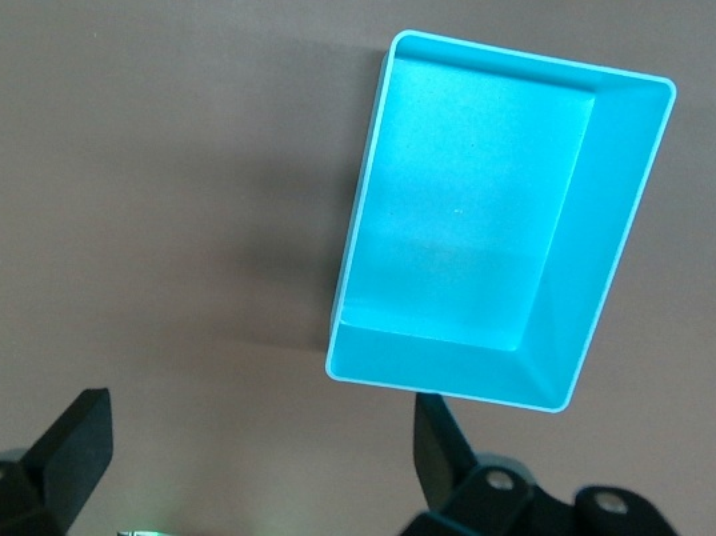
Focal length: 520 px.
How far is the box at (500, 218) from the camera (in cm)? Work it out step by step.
Real size ~ 32.5 cm
Edges: (467, 398), (532, 54)
Size in pixels = sqrt((532 - 467)**2 + (398 - 54)**2) = 350 px
Depth = focal length * real size / size in pixels = 520 * 32.5 / 350 = 48.3 cm
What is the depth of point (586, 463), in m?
0.632
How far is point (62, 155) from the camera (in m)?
0.537
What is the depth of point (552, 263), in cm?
55.2
